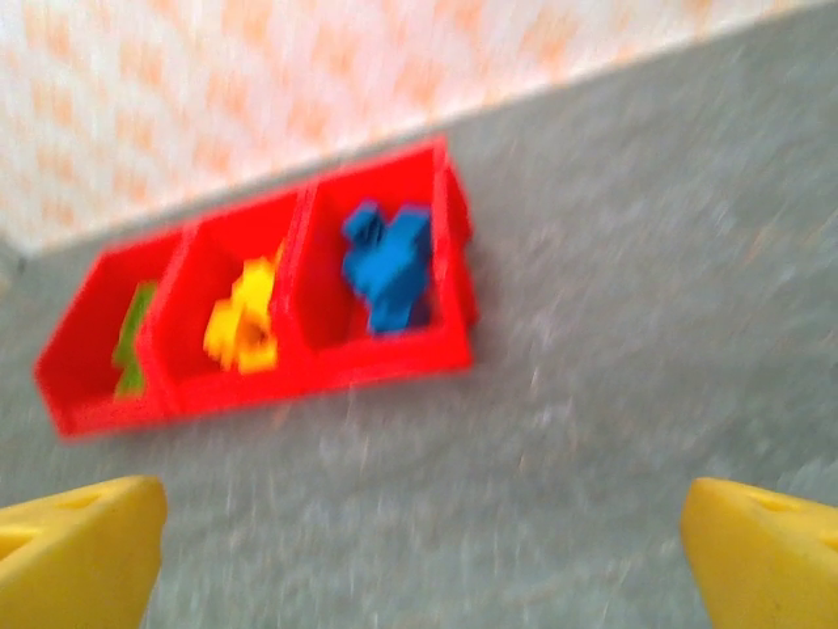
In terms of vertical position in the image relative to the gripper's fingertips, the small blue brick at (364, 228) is further up.
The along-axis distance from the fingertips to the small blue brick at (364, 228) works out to 33.4 cm.
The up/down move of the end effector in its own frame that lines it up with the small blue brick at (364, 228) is 5.0 cm down.
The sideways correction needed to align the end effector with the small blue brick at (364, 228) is 4.9 cm to the left.
